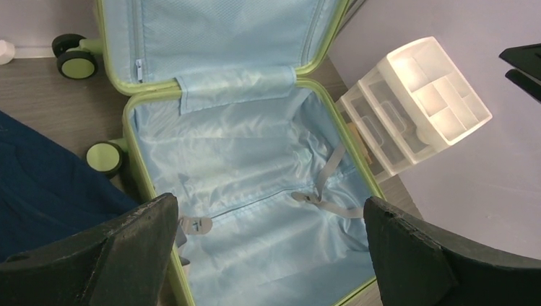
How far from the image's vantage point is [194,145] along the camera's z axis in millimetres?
615

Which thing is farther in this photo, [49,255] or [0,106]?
[0,106]

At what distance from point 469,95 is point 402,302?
0.734 metres

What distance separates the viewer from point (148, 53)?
48.7 cm

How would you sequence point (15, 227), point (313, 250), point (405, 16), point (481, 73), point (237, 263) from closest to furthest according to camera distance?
point (15, 227)
point (237, 263)
point (313, 250)
point (481, 73)
point (405, 16)

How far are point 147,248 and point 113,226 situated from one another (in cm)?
1.8

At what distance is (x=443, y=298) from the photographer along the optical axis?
7.7 cm

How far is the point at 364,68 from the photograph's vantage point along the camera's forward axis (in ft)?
3.059

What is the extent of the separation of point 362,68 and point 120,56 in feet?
2.286

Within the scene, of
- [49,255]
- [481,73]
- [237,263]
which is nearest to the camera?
[49,255]

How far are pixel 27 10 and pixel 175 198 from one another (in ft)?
1.850

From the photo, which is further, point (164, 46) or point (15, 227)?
point (164, 46)

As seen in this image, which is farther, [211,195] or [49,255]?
[211,195]

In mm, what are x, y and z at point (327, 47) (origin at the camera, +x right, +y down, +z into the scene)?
(122, -223, 668)

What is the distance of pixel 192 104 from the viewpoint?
0.553 meters

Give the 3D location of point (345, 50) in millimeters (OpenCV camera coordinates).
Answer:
(233, -316, 970)

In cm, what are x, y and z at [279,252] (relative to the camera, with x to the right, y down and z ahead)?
(1.8, 18.8, 58.1)

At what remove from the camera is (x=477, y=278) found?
6.4 centimetres

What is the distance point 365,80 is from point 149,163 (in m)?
0.501

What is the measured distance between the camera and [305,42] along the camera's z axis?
2.113ft

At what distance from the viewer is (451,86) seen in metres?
0.678

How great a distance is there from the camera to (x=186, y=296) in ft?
1.252

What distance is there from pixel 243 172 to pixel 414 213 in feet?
1.669
